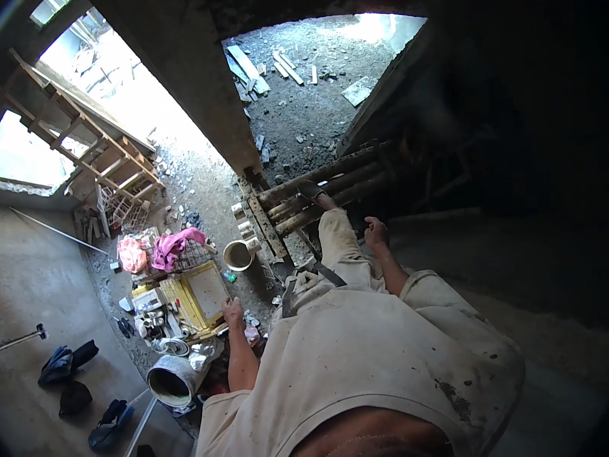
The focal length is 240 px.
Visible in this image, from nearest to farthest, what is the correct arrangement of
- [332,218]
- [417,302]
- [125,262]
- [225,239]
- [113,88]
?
1. [417,302]
2. [332,218]
3. [125,262]
4. [225,239]
5. [113,88]

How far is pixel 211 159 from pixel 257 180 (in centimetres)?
176.9

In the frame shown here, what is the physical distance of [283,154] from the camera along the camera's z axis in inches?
113.17

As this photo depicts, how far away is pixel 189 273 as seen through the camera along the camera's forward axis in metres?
2.233

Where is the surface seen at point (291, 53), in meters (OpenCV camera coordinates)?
(-0.172, -2.970, 3.146)

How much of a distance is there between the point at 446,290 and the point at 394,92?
4.430ft

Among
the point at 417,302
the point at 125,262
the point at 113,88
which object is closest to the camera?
the point at 417,302

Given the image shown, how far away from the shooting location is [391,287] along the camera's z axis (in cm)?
48.1

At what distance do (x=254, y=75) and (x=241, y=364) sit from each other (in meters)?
3.680

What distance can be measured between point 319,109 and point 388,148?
79.35 inches

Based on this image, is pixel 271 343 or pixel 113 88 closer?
pixel 271 343

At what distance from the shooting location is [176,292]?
208.8cm

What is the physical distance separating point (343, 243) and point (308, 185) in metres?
0.693

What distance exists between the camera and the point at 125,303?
2.529 m

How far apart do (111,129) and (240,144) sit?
194.0 centimetres

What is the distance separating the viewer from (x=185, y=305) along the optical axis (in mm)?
2100

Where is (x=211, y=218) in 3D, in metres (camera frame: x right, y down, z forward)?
(-1.168, -0.132, 2.774)

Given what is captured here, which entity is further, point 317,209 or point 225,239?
point 225,239

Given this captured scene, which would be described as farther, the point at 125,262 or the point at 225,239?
the point at 225,239

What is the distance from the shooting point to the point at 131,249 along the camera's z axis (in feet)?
6.276

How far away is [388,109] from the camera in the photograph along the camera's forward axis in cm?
140.1

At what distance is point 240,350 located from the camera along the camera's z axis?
480mm

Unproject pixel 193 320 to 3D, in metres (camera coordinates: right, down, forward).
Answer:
(-1.154, 0.963, 2.125)
